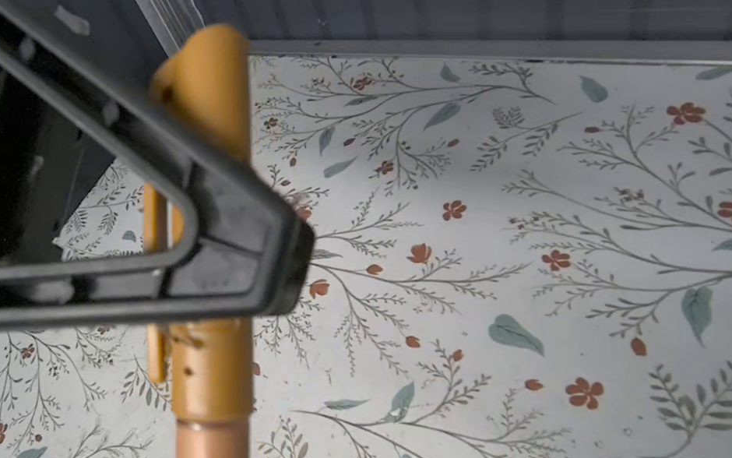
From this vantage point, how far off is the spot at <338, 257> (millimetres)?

409 mm

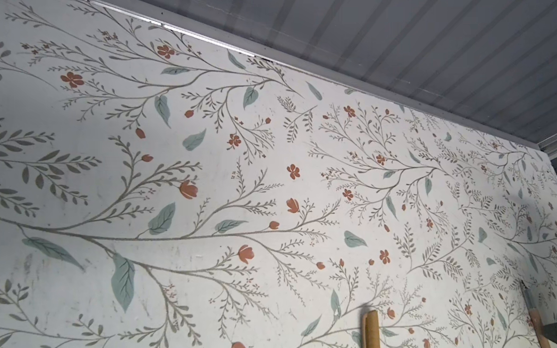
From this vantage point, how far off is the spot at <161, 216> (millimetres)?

263 mm

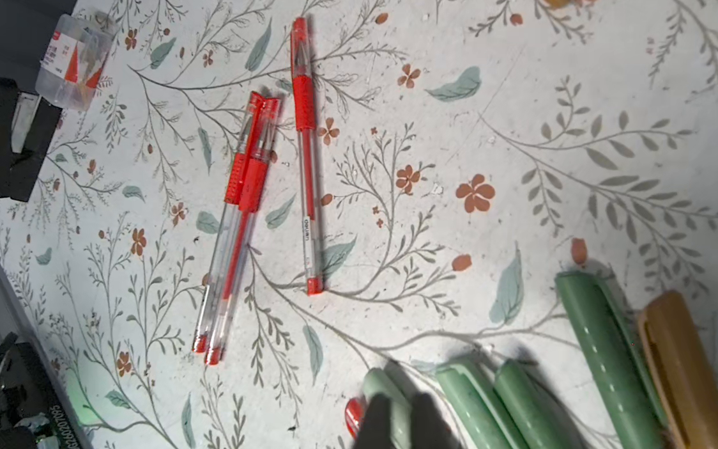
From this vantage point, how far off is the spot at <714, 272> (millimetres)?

137 mm

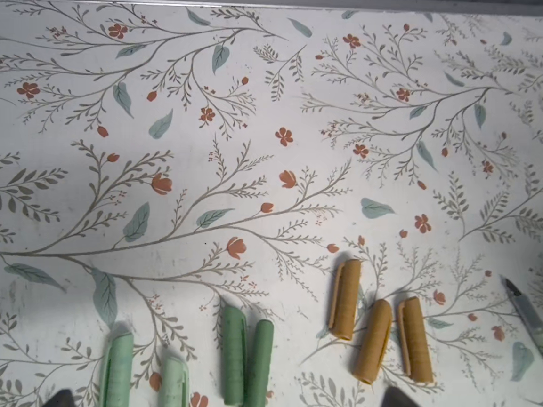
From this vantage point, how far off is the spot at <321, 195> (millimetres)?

279 mm

